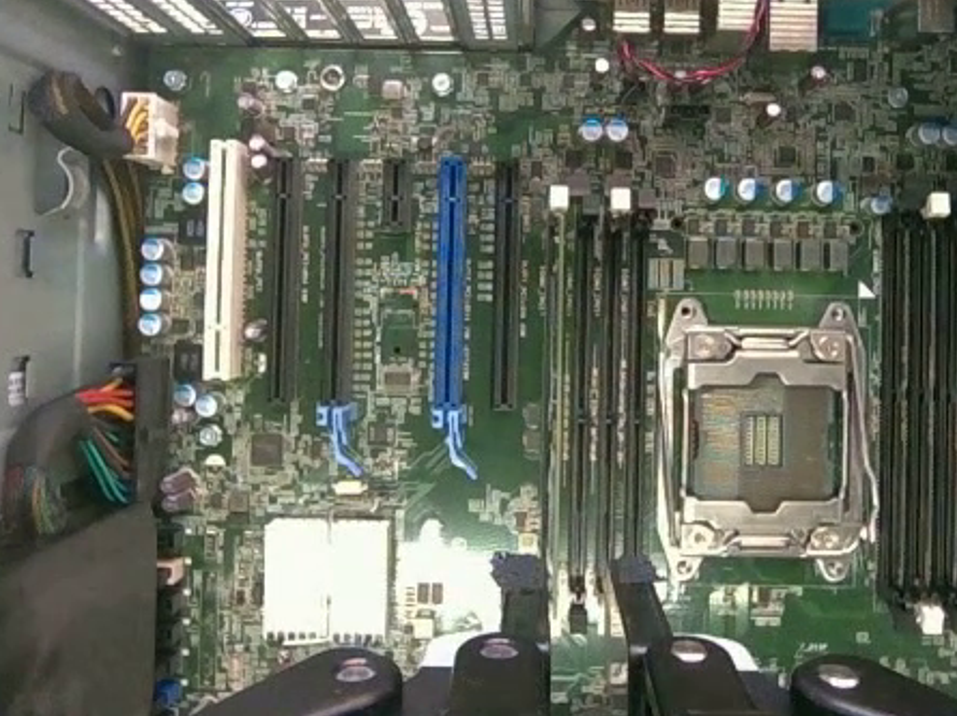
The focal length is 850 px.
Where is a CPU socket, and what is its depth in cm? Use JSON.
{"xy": [766, 476], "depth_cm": 31.5}
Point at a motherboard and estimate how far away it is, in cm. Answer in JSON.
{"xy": [558, 308], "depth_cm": 31.8}
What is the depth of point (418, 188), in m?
0.32
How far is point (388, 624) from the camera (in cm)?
31.4
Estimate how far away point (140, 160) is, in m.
0.30
